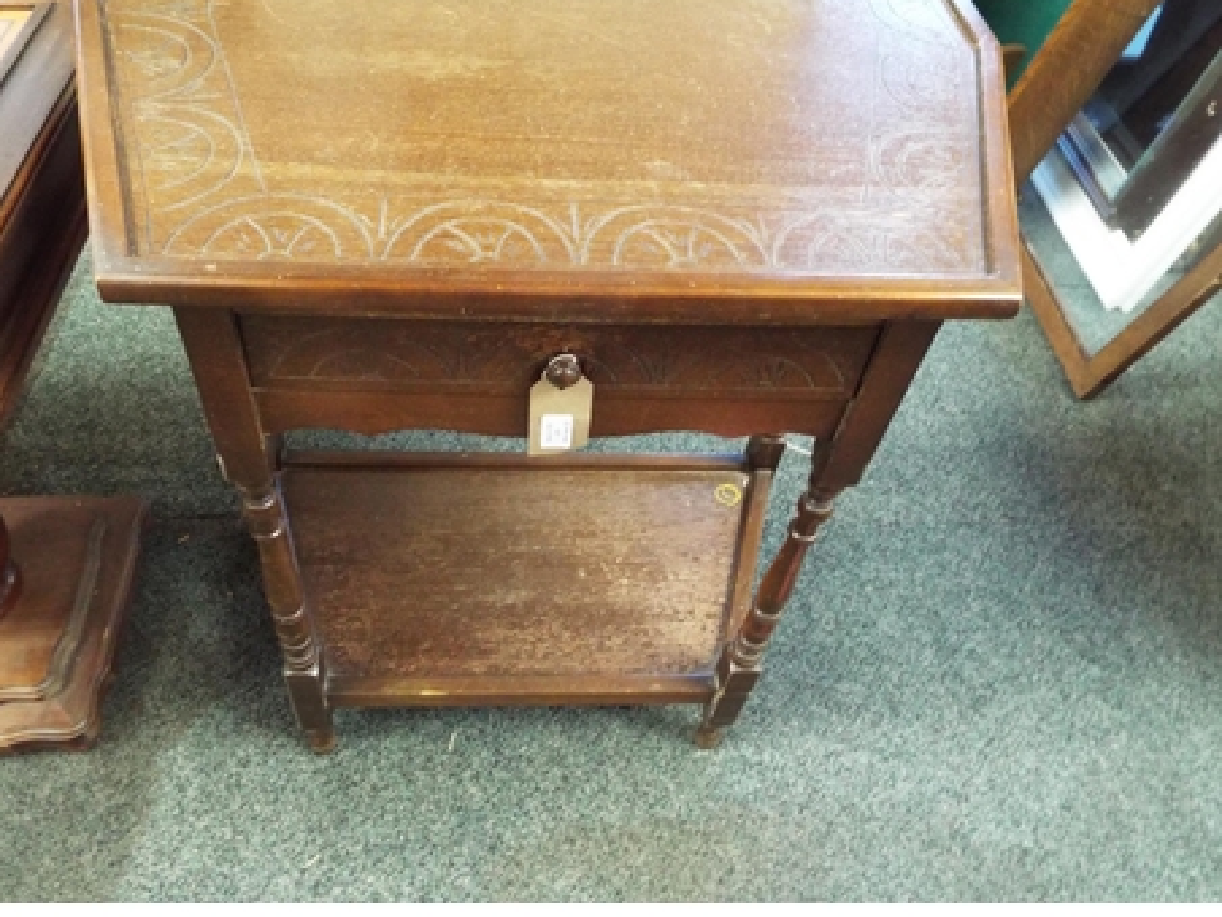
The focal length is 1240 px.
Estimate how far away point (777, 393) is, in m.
0.876
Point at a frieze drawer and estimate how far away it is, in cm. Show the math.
Location: (517, 358)
Opposite edges: (252, 369), (858, 374)
Size in pixels = sqrt((858 - 252)**2 + (374 - 369)**2) = 606 px
Real size ~ 41.8 cm
Distance = focal length * real size / size in pixels = 1240 * 41.8 / 606 = 85.5 cm
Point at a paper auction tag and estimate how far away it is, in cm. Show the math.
Location: (558, 409)
Opposite edges: (550, 453), (569, 355)
Size in pixels = sqrt((569 - 550)**2 + (453 - 355)**2) = 100 px
Real size ~ 7.0 cm
Distance = focal length * real size / size in pixels = 1240 * 7.0 / 100 = 86.8 cm
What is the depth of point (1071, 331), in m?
1.756
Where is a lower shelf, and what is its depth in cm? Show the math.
Location: (523, 574)
Opposite edges: (306, 580), (750, 574)
Size in pixels = sqrt((750 - 306)**2 + (580 - 574)**2) = 444 px
Real size ~ 46.3 cm
Distance = focal length * real size / size in pixels = 1240 * 46.3 / 444 = 129.3 cm
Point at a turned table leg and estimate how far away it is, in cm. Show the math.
Location: (258, 509)
Opposite edges: (204, 309), (328, 747)
Size in pixels = sqrt((328 - 204)**2 + (747 - 309)**2) = 455 px
Real size ~ 33.8 cm
Distance = focal length * real size / size in pixels = 1240 * 33.8 / 455 = 92.1 cm
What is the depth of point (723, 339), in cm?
83.7
